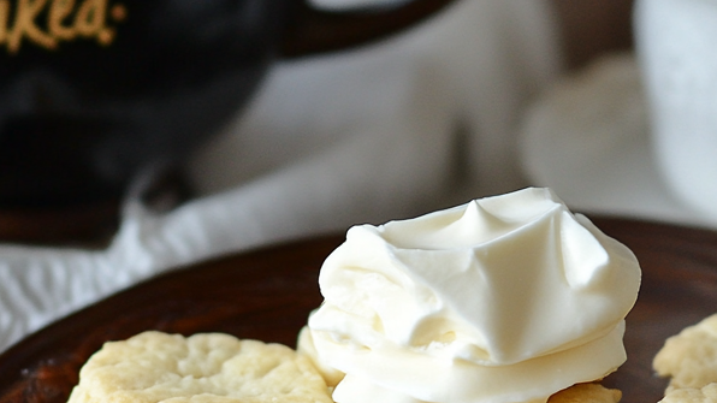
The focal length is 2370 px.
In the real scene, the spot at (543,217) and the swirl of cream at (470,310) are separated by 2.5 cm, point to point.
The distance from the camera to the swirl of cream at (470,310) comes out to 40.8 cm.
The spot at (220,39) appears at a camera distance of 51.0 cm.
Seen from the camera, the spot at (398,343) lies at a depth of 41.2 cm.
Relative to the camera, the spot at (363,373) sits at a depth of 41.5 cm.
